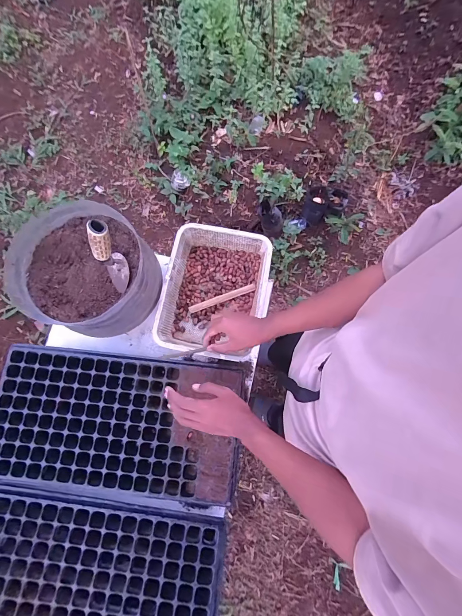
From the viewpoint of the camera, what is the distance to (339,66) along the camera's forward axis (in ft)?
5.150

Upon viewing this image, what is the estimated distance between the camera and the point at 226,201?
56.76 inches

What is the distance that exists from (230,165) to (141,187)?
1.682 feet

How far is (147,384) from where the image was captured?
2.115 feet

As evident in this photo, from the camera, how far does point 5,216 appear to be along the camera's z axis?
1.473 meters

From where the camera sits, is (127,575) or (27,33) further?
(27,33)

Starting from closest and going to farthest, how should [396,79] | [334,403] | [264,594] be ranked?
[334,403] < [264,594] < [396,79]

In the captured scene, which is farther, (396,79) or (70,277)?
(396,79)

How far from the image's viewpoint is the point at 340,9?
1.872 metres

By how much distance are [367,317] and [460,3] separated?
2.391 metres

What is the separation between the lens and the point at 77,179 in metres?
1.608

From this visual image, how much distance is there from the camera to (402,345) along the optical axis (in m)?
0.250

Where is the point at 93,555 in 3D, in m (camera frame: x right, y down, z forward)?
(-0.262, 0.472, 0.552)

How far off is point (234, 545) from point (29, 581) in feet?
3.191

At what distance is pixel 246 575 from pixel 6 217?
2018 mm

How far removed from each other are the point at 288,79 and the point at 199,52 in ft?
1.619

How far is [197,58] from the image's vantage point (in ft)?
5.013

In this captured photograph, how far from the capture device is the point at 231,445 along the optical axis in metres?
0.600

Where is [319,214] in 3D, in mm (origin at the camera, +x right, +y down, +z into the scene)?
(420, -445, 1380)

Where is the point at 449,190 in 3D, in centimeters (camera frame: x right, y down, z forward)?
(117.2, -63.2, 155.3)

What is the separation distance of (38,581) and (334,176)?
1.783 m

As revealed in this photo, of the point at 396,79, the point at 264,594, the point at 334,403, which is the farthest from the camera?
the point at 396,79
